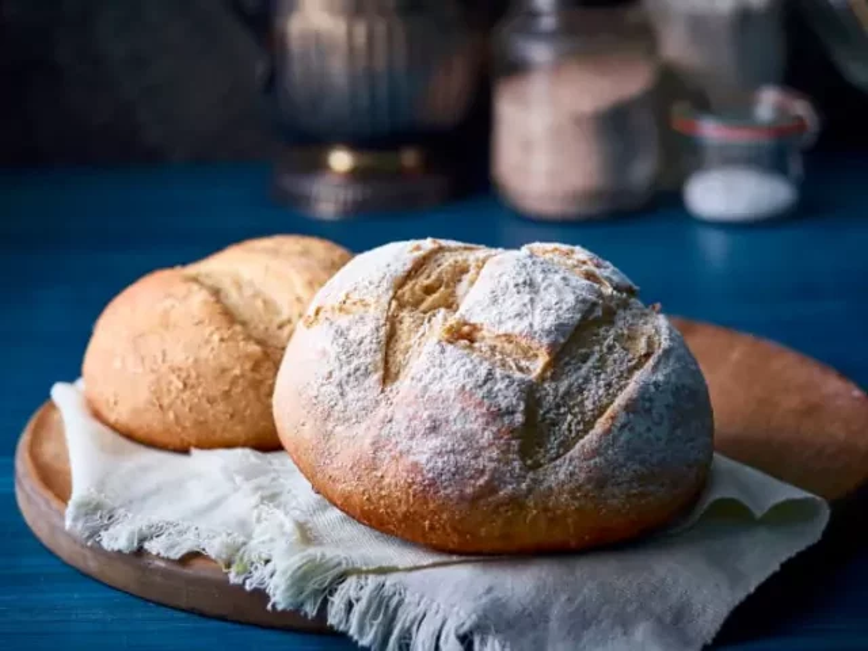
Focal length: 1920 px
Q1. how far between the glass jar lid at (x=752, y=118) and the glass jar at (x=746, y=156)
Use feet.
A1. 0.1 feet.

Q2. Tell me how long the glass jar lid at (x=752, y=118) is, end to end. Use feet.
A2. 0.3 feet.

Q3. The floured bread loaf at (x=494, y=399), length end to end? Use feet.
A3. 0.6 feet.

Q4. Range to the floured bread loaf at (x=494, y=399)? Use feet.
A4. 2.7 feet.

